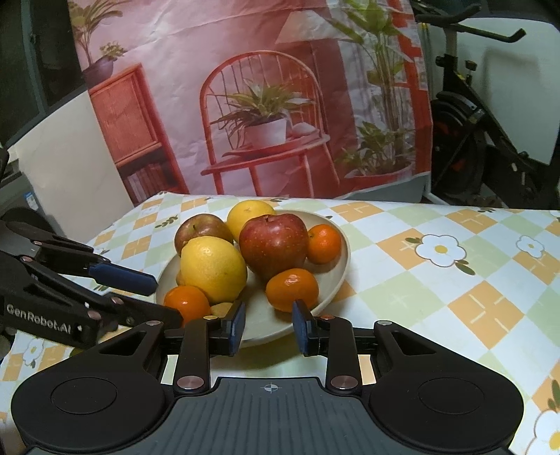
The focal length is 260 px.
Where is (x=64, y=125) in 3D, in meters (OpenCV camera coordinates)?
(-0.954, -0.554, 0.843)

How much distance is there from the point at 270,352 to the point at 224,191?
2.531 feet

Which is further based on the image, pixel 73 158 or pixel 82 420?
pixel 73 158

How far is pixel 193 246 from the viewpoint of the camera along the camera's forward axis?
21.5 centimetres

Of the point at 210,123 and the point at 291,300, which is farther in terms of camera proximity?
the point at 210,123

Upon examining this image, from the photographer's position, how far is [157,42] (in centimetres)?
57.6

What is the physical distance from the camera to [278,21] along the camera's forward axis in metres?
0.612

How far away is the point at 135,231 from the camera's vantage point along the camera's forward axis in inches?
18.26

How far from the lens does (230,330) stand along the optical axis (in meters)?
0.102

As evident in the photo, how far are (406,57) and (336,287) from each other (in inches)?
41.35

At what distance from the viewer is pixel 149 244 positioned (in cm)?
40.2

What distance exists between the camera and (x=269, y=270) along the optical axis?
216mm

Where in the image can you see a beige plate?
[336,277]

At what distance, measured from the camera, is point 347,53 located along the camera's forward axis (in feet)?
2.309

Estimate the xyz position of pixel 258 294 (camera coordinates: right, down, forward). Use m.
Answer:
(-0.009, 0.046, 0.239)

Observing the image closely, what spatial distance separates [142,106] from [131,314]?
789 millimetres

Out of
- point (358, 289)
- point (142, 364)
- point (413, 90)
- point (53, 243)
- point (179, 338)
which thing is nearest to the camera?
point (142, 364)

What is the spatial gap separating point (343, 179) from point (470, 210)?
718mm
